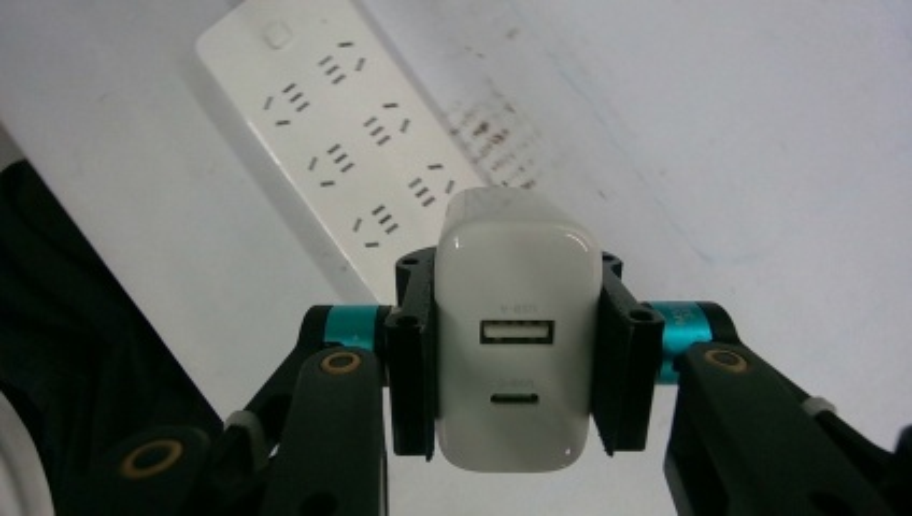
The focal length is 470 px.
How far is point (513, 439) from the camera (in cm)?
9.3
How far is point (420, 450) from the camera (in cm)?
8.6
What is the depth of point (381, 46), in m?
0.257
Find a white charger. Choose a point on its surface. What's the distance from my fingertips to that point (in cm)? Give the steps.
Where the fingertips would meet: at (492, 284), depth ≈ 11.2 cm
White charger: at (517, 347), depth ≈ 8.8 cm
Ahead = object depth − fingertip depth = 8.8 − 11.2 = -2.4 cm
Right of the fingertips ≈ 0.3 cm
Down from the fingertips ≈ 1.0 cm
Total distance = √(ahead² + right² + down²) = √((-2.4)² + 0.3² + 1.0²) = 2.6 cm
